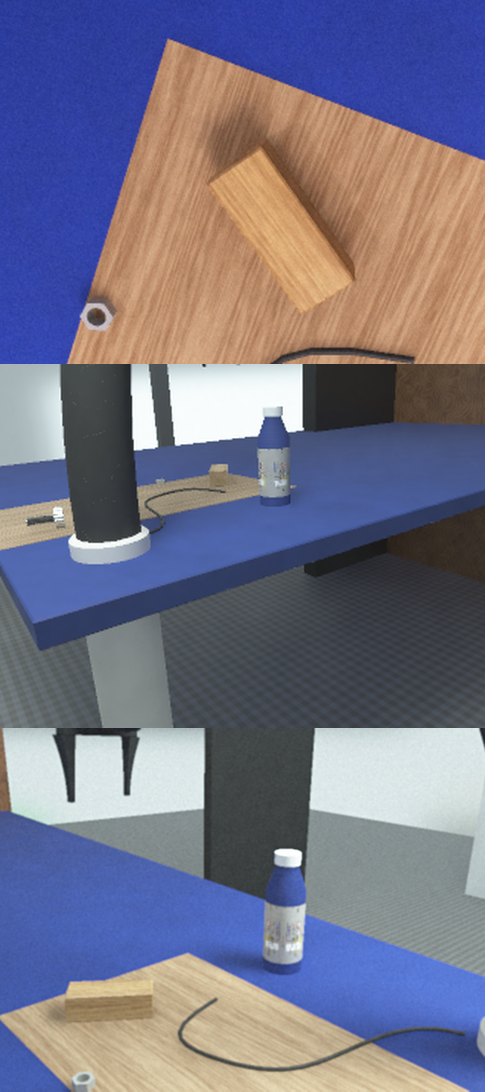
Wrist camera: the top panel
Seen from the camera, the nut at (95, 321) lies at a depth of 38.5 cm.
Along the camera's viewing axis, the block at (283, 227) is 33.3 cm out.
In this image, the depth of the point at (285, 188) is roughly 32.8 cm.
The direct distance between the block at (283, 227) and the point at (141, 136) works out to 9.2 cm.
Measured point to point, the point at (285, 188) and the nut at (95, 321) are 14.1 cm apart.
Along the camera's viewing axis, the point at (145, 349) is 39.0 cm out.
